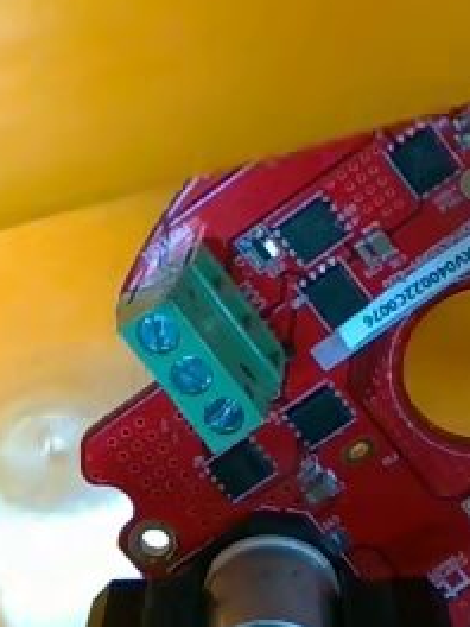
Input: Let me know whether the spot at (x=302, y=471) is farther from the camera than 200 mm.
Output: no
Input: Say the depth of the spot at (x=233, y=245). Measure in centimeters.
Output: About 11 cm.
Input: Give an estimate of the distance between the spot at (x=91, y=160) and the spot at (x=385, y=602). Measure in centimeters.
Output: ~7 cm
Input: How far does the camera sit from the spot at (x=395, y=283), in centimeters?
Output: Maybe 11 cm.
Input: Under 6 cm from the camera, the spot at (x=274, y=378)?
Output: no
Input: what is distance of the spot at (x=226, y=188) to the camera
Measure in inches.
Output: 4 in, roughly.
